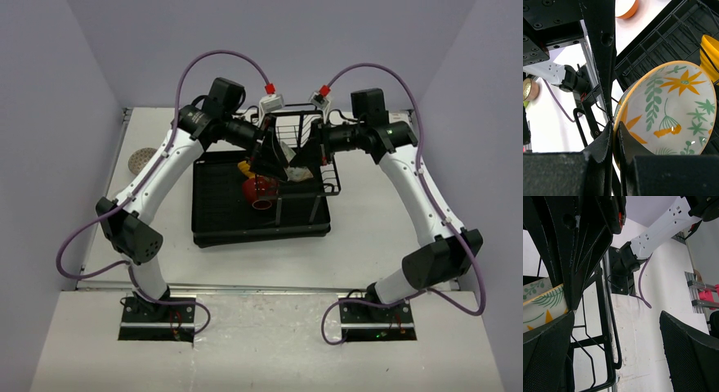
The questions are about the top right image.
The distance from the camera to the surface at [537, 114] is 85.4 cm.
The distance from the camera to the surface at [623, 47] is 60.4 cm.
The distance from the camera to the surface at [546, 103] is 82.0 cm.
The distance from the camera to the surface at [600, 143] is 9.0 cm.
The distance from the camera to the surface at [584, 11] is 9.4 cm.
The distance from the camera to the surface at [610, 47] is 11.3 cm.
